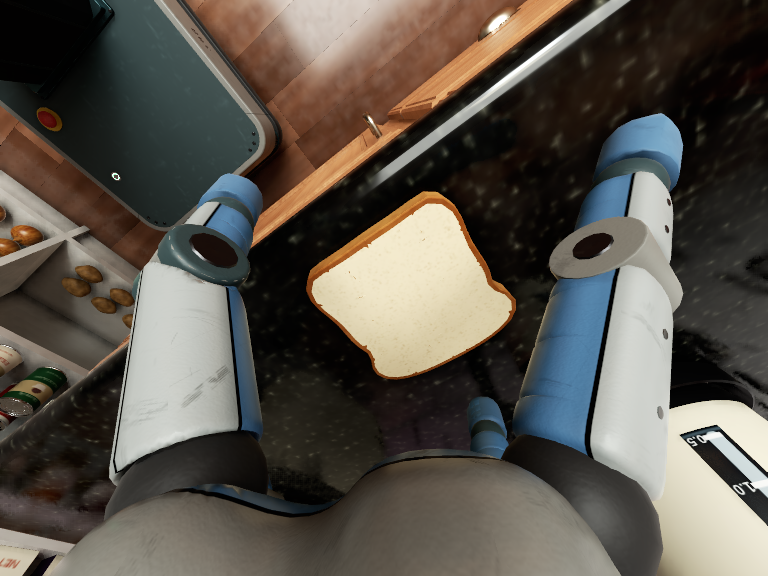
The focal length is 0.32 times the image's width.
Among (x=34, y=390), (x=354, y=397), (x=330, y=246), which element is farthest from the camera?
(x=34, y=390)

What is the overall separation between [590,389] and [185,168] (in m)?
0.93

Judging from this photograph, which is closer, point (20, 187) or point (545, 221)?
point (545, 221)

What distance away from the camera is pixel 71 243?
94.2 cm

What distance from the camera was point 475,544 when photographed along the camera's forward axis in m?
0.02

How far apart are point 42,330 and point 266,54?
1.26 metres

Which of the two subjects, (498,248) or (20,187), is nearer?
(498,248)

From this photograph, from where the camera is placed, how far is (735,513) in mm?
178

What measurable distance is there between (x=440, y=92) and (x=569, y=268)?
0.34m

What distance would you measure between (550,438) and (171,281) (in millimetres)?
82

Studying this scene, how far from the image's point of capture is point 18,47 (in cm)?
50.2

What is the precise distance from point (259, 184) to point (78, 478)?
924 mm

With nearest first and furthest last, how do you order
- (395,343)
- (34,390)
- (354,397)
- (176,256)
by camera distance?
(176,256) → (395,343) → (354,397) → (34,390)

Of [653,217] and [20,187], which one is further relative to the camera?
[20,187]

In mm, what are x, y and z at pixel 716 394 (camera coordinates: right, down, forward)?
(279, 89, 229)

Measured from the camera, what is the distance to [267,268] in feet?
0.55

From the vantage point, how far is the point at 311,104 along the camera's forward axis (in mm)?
875

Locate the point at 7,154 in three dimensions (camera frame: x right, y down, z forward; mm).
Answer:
(-1209, -429, 878)

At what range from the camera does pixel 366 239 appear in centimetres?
14.8

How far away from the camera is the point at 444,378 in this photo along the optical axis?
0.762ft

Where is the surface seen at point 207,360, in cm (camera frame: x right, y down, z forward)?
(-3.4, 1.4, 5.2)

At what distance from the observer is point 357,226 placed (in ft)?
0.52

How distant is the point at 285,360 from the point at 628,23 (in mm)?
264
